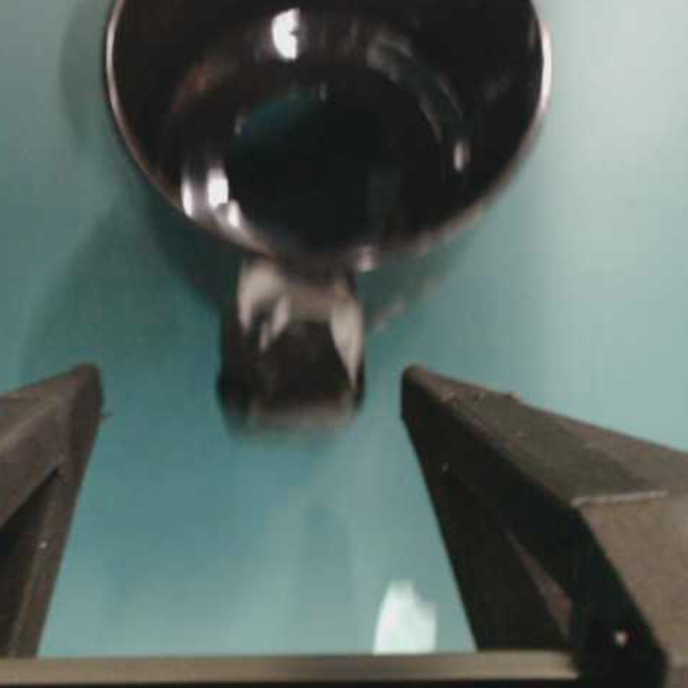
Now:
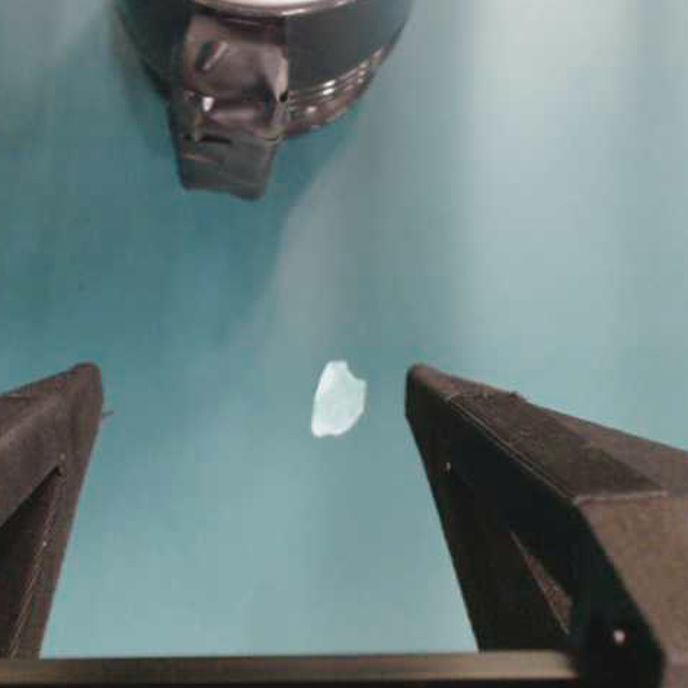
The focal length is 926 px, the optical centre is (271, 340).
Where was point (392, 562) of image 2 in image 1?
out of view
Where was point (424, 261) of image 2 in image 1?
hidden
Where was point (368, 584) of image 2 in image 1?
out of view
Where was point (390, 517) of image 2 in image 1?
out of view
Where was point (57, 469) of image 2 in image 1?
on the gripper
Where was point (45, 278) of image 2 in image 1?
hidden
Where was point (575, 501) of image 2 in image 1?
on the gripper
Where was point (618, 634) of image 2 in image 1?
on the gripper
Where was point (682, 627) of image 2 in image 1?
on the gripper
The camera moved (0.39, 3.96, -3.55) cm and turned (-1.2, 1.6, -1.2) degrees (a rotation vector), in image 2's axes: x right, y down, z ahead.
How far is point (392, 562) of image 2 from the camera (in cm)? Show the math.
Same point in image 1: out of view, so can't triangulate
Estimated depth: about 22.0 cm
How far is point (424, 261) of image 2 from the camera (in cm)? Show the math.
Same point in image 1: hidden, so can't triangulate
Estimated depth: about 23.3 cm
